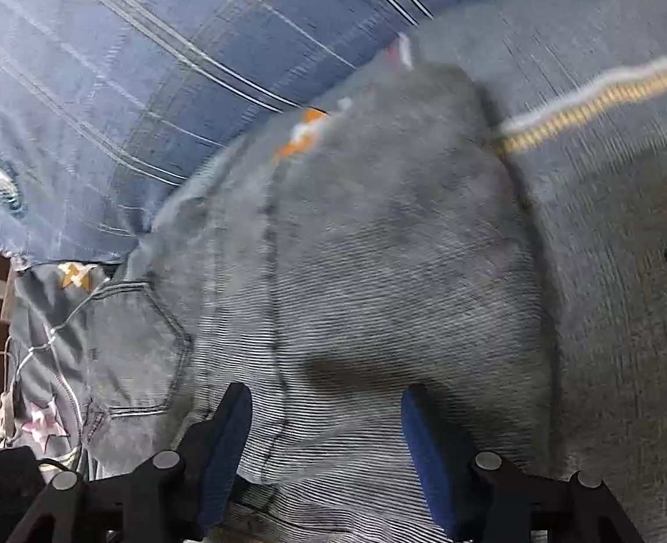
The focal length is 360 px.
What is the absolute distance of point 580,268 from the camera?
0.097 meters

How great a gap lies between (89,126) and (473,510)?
1.482ft

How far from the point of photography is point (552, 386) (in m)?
0.095

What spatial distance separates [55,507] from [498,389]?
12.4 cm

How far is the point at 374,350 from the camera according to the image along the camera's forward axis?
0.428 feet

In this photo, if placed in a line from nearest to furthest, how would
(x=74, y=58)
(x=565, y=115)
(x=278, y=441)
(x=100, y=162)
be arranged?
1. (x=565, y=115)
2. (x=278, y=441)
3. (x=74, y=58)
4. (x=100, y=162)

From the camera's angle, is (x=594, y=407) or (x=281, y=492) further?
(x=281, y=492)

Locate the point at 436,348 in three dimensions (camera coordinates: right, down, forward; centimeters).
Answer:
(3.5, 2.6, 11.6)

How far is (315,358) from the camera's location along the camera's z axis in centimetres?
14.3

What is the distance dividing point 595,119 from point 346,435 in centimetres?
15.3

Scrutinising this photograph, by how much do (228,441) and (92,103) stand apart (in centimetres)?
38.0

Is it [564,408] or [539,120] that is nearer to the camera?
[564,408]

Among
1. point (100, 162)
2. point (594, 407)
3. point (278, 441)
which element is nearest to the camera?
point (594, 407)

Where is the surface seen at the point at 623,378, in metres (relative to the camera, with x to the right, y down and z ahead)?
(0.090, 0.031, 0.081)

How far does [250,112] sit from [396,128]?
202 millimetres

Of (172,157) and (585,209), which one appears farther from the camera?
(172,157)

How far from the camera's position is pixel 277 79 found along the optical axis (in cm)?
27.9

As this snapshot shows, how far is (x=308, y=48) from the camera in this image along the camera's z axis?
25.5cm

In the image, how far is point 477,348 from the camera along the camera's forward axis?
107mm

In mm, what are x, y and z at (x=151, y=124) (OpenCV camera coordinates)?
(-185, -155, 316)

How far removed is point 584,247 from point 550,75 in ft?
0.258

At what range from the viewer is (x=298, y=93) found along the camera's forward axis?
289 mm

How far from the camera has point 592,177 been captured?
0.098 metres
